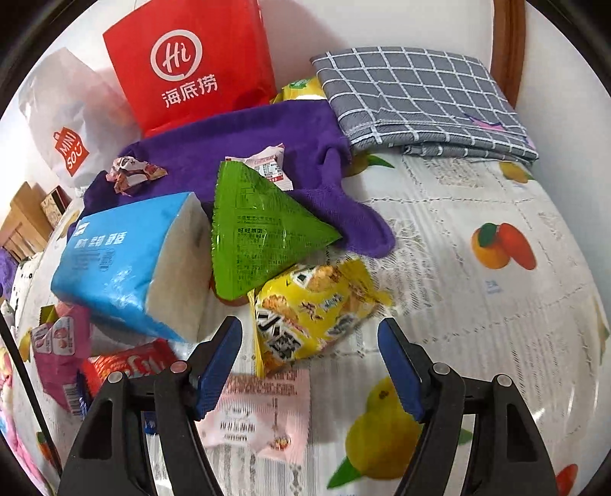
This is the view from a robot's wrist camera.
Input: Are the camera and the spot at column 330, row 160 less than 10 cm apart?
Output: No
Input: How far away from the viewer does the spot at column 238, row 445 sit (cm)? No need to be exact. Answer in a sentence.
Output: The z-distance from the camera to the spot at column 238, row 445 is 9 cm.
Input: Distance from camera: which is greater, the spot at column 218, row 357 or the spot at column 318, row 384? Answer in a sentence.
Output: Between the spot at column 218, row 357 and the spot at column 318, row 384, the object deeper in the scene is the spot at column 318, row 384.
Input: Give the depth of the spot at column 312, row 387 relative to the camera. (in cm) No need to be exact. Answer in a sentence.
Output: The image puts the spot at column 312, row 387 at a depth of 12 cm.
